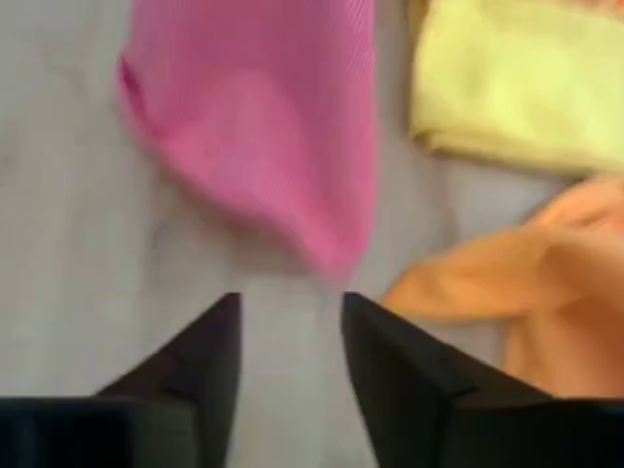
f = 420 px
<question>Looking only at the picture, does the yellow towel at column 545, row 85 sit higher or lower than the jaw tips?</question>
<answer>higher</answer>
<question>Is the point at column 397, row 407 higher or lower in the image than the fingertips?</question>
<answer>lower</answer>
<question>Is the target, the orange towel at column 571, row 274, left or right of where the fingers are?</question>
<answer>right</answer>
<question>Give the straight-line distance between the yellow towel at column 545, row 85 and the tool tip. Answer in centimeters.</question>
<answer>29.1 cm</answer>
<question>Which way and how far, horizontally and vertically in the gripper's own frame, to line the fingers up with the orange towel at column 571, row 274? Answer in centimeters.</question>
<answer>right by 14.2 cm, down by 3.3 cm</answer>
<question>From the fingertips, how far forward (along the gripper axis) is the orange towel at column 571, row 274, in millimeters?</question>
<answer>88 mm</answer>
